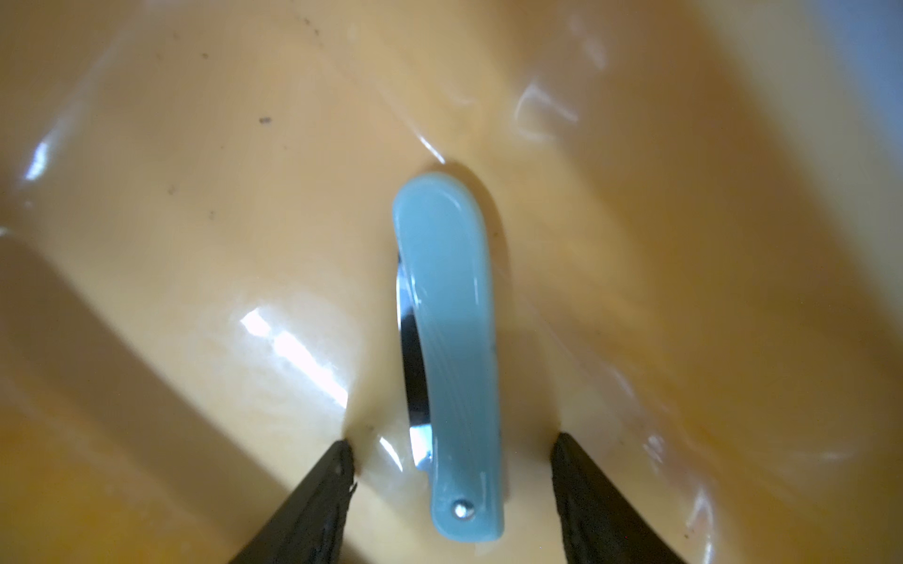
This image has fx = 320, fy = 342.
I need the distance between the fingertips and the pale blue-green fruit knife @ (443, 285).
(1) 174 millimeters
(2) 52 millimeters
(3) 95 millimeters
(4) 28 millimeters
2
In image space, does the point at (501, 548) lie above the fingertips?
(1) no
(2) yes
1
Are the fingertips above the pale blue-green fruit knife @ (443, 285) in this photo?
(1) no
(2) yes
1
